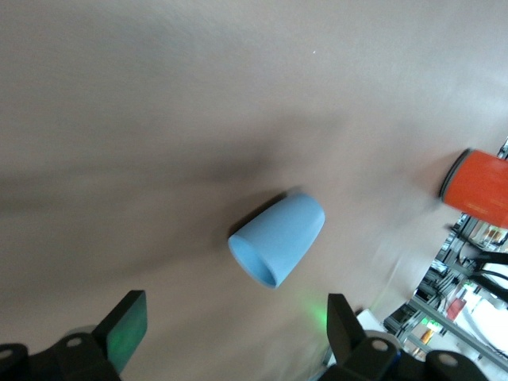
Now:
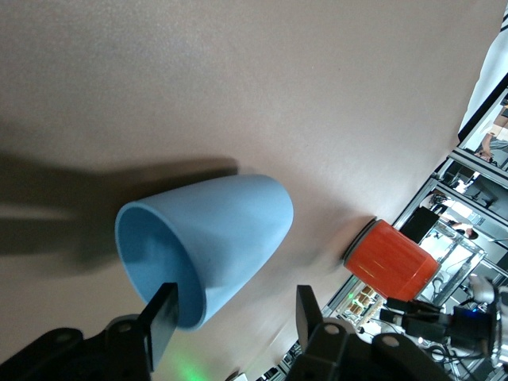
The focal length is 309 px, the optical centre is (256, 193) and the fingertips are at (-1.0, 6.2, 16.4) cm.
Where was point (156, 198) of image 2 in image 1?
[243, 229]
